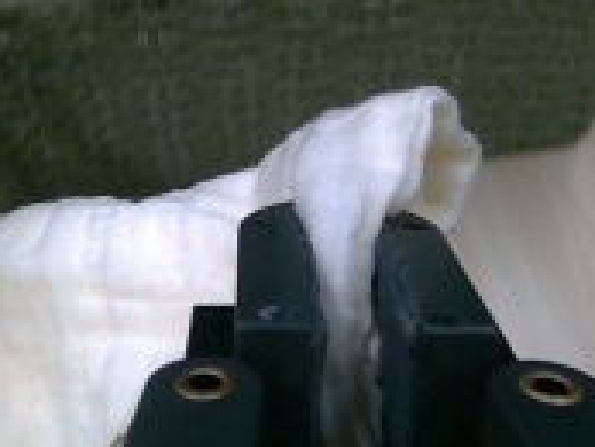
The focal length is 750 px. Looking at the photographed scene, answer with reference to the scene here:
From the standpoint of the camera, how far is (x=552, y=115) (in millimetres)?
327

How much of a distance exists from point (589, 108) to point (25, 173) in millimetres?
239

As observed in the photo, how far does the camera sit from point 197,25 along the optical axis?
0.243 m

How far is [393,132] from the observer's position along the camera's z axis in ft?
0.341

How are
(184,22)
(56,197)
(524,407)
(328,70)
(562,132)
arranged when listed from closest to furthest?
(524,407) < (184,22) < (328,70) < (56,197) < (562,132)

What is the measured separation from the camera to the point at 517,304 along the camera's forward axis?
30.6 centimetres

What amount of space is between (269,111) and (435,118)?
0.180 m

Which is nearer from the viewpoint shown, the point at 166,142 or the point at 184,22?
the point at 184,22

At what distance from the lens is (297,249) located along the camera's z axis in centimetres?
8.9

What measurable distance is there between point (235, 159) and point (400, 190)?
210mm

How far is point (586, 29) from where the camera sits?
0.287 m

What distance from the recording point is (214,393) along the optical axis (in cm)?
6.8

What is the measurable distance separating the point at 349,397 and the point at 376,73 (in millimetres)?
208

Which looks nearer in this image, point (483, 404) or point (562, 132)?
point (483, 404)

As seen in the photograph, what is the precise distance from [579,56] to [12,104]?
0.217m

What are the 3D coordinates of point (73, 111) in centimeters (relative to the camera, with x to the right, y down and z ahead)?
(-8.0, -4.0, 26.2)

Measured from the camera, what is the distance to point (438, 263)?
0.288 ft

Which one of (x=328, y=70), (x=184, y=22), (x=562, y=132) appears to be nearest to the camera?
(x=184, y=22)

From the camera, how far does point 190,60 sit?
0.837 ft

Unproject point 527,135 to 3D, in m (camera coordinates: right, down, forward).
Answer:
(0.101, -0.039, 0.336)

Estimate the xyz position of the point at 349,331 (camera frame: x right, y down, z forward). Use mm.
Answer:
(6, 13, 92)

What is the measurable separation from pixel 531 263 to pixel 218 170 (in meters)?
0.136

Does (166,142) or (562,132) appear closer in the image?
(166,142)
